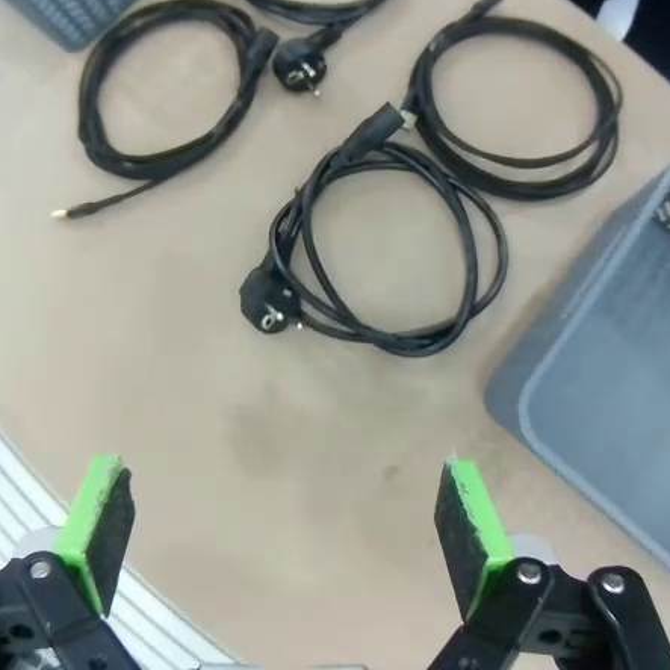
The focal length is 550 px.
Is the plug at (268, 300) more than 70 mm wide, edge to edge? True or false? False.
